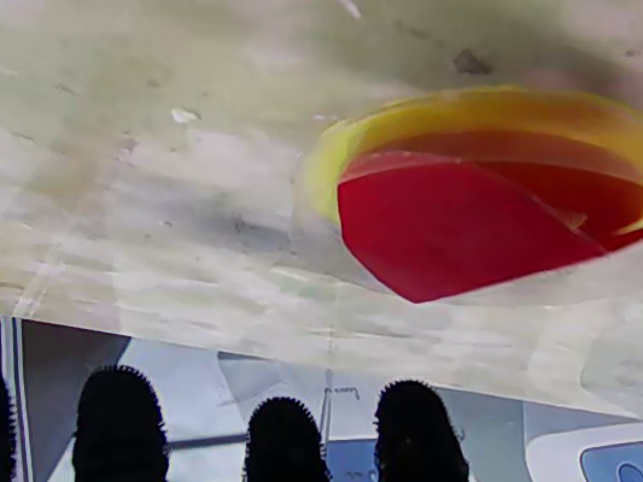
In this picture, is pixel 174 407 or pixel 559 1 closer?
pixel 559 1

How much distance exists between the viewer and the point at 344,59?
0.373ft

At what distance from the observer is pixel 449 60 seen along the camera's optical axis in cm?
11.1

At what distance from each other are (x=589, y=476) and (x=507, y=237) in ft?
1.32

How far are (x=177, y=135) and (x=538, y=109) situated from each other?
0.07 meters

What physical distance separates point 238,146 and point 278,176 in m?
0.02

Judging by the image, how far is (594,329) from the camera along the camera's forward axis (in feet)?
0.83

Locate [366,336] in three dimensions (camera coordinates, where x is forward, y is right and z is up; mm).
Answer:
(306, 21, -45)

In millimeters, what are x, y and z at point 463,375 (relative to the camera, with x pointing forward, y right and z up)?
(371, 81, -77)

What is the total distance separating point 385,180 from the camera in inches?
5.29

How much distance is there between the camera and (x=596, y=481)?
47.3 cm

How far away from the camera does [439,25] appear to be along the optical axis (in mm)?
104

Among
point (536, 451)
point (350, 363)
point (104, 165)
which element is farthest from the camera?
point (536, 451)

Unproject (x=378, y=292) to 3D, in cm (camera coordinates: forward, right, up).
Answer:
(23.8, 2.0, -1.9)

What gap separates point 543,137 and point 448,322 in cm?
15.7

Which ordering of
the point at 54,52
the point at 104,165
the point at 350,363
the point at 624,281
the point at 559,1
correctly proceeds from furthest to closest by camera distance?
the point at 350,363 → the point at 624,281 → the point at 104,165 → the point at 54,52 → the point at 559,1

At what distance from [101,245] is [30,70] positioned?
0.331 feet

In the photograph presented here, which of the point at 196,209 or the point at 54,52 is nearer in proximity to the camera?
the point at 54,52

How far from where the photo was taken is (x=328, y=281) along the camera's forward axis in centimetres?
23.1

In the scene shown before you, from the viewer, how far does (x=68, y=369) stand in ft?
1.36

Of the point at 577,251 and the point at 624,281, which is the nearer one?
the point at 577,251

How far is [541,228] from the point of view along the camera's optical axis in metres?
0.14

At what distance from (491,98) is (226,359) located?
1.187 ft
